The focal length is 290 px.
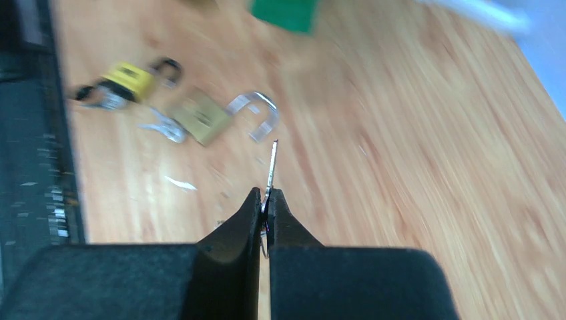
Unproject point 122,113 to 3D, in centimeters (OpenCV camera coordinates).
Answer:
(-20.1, -5.7, 36.4)

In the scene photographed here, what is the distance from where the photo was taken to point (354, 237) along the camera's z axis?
35.7 cm

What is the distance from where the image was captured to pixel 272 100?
398 millimetres

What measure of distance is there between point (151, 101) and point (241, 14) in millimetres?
191

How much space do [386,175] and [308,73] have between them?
0.602ft

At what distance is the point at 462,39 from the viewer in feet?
1.577

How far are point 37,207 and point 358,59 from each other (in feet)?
1.502

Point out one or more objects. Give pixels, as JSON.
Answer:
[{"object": "key", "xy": [271, 167]}]

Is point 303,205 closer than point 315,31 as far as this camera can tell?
Yes

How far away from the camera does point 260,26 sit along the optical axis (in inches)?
17.06

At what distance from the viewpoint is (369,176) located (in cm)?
38.4

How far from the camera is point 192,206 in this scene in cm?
34.2

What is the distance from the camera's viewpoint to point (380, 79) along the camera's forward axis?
434mm

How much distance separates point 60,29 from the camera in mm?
389

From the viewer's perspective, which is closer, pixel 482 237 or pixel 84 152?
pixel 84 152

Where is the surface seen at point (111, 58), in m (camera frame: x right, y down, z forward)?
(-0.228, -0.136, 0.386)

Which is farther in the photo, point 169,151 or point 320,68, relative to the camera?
point 320,68

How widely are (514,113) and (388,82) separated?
211mm
